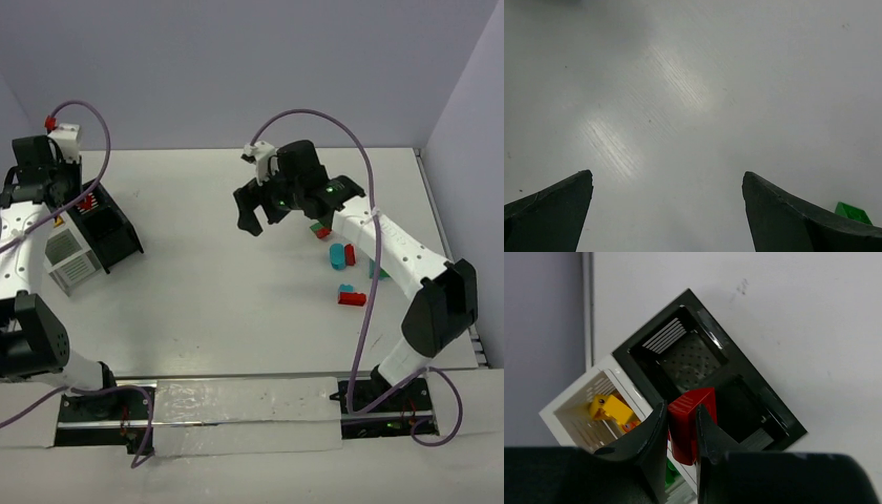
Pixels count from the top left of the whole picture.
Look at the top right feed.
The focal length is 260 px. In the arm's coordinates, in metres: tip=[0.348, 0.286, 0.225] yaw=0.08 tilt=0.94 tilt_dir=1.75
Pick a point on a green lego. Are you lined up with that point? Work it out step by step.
Green lego: at (855, 213)
Where the gripper would land, going straight down: (694, 166)
Offset right in the image ≈ 0.196 m
Offset up in the image ≈ -0.056 m
Image right, in the arm's axes = (cos(yaw), sin(yaw)) = (cos(0.08), sin(0.08)) = (0.997, 0.080)
Image up, in the arm's axes = (-sin(yaw), cos(yaw)) = (-0.080, 0.997)
Move = offset right × image right + offset up × image up = 0.196 × (0.997, 0.080) + (-0.056) × (-0.080, 0.997) = (0.200, -0.040) m
New position = tip + move = (0.348, 0.286) + (0.200, -0.040) = (0.548, 0.246) m
Length of the move = √(0.200² + (-0.040)²) = 0.204 m
Lined up (within 0.02 m)? 0.204 ≥ 0.02, so no
